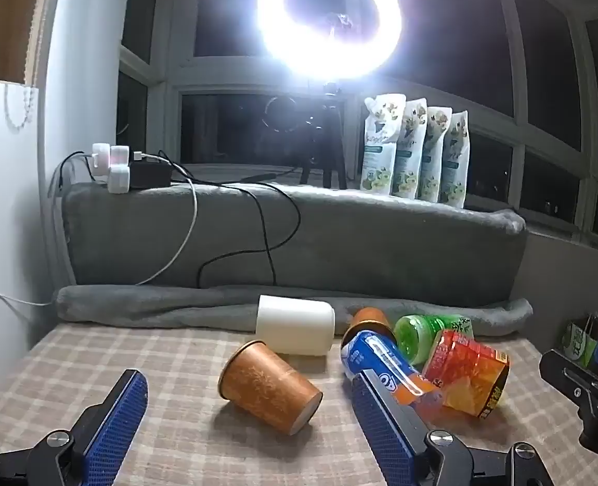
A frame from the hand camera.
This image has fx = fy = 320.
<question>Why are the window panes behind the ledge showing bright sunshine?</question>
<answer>They aren't; the panes look dark, as if it is night outside.</answer>
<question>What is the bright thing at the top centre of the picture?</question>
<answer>It is a glowing ring light.</answer>
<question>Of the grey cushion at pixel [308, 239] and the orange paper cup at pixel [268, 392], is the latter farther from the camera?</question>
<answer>no</answer>
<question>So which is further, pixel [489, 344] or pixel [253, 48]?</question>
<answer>pixel [253, 48]</answer>
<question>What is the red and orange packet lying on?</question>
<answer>A checked cloth</answer>
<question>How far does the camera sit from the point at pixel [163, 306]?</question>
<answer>approx. 16.8 in</answer>
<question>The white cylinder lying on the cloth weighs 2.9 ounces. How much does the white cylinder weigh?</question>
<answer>2.9 ounces</answer>
